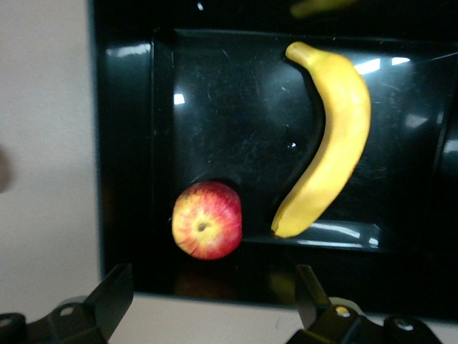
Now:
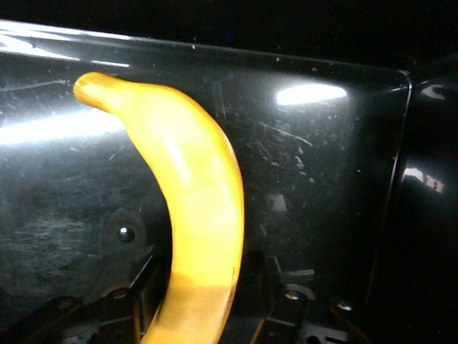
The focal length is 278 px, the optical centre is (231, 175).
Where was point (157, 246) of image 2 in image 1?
[309, 152]
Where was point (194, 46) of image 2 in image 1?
[335, 38]
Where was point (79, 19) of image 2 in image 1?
[280, 29]
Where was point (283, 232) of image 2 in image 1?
[381, 142]
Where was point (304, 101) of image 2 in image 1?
[395, 65]
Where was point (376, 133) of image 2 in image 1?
[438, 81]
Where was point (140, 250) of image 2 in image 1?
[300, 155]
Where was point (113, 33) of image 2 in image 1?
[292, 34]
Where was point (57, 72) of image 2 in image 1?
[260, 57]
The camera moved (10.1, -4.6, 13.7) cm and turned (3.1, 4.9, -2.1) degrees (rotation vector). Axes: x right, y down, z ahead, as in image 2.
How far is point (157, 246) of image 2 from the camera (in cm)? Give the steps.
In image 1: (309, 152)
Lens distortion: small
Without the rotation = (309, 152) rotated by (-3.1, -4.9, 2.1) degrees = (284, 170)
Disparity in x = 284 - 157 = 127 px
Pixels from centre = 284 - 231 = 53 px
Depth = (focal length * move right - pixels from centre * move ahead) / disparity = (278 * 10.1 - 53 * 13.7) / 127 = (2807.8 - 726.1) / 127 = 2081.7 / 127 = 16.4 cm
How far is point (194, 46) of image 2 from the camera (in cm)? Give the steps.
In image 1: (335, 38)
Lens distortion: small
Without the rotation = (335, 38) rotated by (-3.1, -4.9, 2.1) degrees = (311, 63)
Disparity in x = 311 - 194 = 117 px
Pixels from centre = 311 - 231 = 80 px
Depth = (focal length * move right - pixels from centre * move ahead) / disparity = (278 * 10.1 - 80 * 13.7) / 117 = (2807.8 - 1096) / 117 = 1711.8 / 117 = 14.6 cm
